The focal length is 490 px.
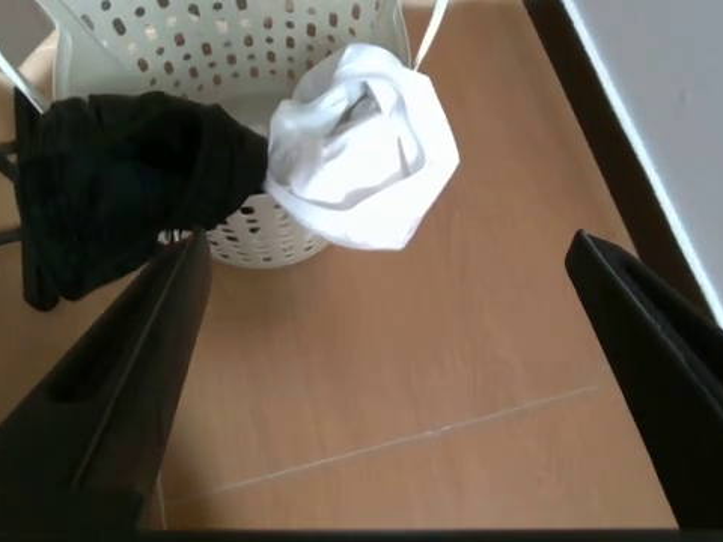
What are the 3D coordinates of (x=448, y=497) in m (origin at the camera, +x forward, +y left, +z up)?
(0.672, -0.119, -0.311)

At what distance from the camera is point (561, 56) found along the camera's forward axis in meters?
0.951

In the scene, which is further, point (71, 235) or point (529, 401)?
point (529, 401)

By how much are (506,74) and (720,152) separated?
1.354ft

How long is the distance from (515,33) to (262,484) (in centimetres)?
95.2

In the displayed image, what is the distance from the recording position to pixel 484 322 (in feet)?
2.518

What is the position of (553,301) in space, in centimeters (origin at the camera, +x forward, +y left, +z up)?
(78.7, -30.6, -4.9)

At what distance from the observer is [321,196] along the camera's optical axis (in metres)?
0.451

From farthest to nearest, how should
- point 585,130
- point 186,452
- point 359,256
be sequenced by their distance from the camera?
1. point 585,130
2. point 359,256
3. point 186,452

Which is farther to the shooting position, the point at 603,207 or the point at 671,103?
the point at 603,207

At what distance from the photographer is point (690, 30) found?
0.677 metres

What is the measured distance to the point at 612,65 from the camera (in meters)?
0.834

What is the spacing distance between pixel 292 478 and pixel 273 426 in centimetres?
7.4

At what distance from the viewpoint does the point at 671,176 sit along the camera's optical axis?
76.6cm

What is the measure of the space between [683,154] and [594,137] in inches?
7.41

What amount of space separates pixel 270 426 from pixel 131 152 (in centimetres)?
42.7

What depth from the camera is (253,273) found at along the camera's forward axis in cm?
77.5

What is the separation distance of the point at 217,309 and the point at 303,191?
0.369m

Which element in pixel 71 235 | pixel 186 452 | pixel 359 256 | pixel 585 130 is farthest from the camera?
pixel 585 130

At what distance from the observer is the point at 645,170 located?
2.658 feet

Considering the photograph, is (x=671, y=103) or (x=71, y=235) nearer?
(x=71, y=235)

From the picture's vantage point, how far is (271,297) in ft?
2.508

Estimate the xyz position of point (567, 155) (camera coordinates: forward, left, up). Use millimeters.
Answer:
(893, -372, 209)
